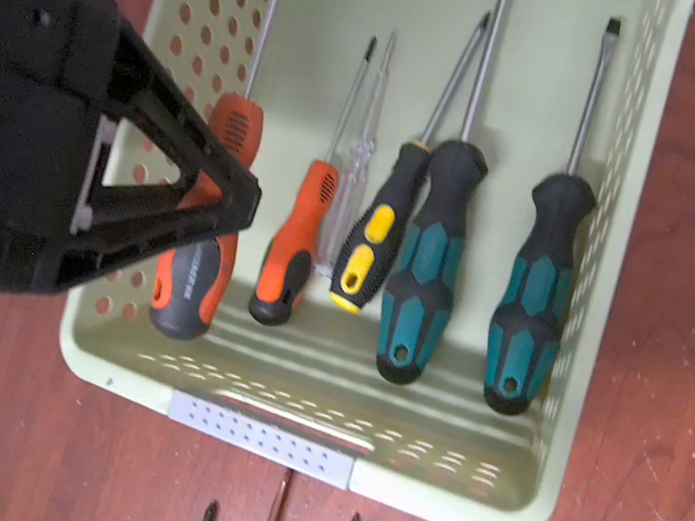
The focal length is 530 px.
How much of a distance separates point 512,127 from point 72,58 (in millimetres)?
210

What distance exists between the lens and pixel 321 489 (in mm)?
263

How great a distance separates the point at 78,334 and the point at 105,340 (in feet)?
0.051

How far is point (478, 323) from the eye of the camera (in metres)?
0.254

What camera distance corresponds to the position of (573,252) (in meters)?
0.237

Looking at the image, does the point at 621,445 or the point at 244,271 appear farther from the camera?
the point at 244,271

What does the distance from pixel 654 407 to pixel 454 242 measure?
11.1 centimetres

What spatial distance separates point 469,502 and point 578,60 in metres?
0.209

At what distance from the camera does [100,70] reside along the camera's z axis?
4.66 inches

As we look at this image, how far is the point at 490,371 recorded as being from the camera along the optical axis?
0.223 meters

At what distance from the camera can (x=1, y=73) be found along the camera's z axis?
0.104 m

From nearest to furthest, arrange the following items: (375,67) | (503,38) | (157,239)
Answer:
(157,239) < (503,38) < (375,67)

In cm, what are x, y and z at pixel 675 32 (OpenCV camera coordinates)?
(10.6, -6.7, 17.6)

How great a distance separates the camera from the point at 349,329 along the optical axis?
276mm

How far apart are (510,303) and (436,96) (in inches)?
4.65

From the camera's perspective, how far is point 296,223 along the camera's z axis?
280 millimetres

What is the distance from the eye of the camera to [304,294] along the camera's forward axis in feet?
0.950

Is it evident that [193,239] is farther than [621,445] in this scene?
No

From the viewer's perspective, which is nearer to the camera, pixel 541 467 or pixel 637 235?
pixel 541 467

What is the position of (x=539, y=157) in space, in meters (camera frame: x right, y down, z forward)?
(0.094, -0.045, 0.263)

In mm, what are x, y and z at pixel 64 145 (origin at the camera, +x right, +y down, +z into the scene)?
(-58, -21, 115)

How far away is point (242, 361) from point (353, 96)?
149mm

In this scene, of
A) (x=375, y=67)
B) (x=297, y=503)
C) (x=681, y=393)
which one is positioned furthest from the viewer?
(x=375, y=67)
